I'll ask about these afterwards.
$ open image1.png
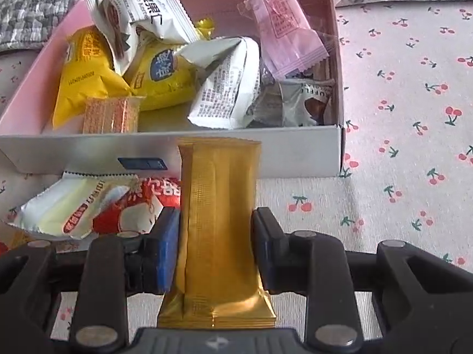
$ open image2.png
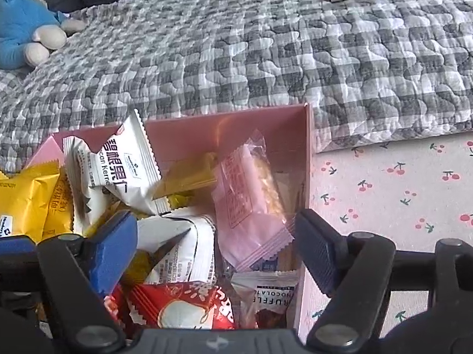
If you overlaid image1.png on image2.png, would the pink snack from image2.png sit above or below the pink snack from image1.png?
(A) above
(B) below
B
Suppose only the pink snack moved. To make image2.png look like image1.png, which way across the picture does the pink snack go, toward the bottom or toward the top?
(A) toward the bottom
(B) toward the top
B
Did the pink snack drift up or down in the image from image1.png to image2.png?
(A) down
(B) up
A
